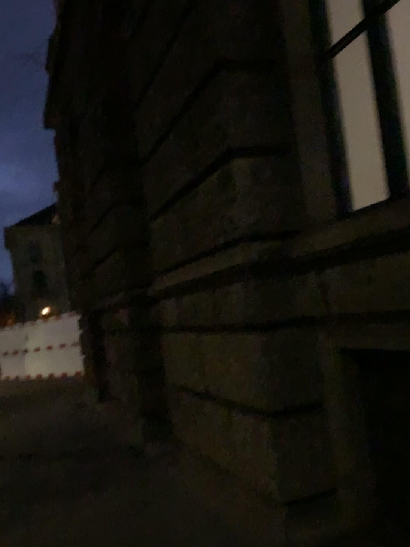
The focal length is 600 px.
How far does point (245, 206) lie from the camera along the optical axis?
3.55 meters

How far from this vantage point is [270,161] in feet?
11.6

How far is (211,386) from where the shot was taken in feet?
13.9

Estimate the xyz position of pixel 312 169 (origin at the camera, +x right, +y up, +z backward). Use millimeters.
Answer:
(638, 614, -3566)

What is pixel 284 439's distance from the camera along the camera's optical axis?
11.3 ft

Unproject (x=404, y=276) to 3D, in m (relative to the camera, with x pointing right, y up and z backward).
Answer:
(0.87, -0.01, -2.58)

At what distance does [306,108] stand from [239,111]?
42cm

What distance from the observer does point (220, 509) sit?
4.22m

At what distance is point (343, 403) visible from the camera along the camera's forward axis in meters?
3.37

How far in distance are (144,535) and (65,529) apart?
685 mm

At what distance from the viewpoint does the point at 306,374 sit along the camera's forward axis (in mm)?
3456

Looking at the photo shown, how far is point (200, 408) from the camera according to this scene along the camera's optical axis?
179 inches

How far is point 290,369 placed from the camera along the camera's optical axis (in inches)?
134

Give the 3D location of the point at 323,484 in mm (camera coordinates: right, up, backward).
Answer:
(691, -1226, -3450)

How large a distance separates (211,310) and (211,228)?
542 mm
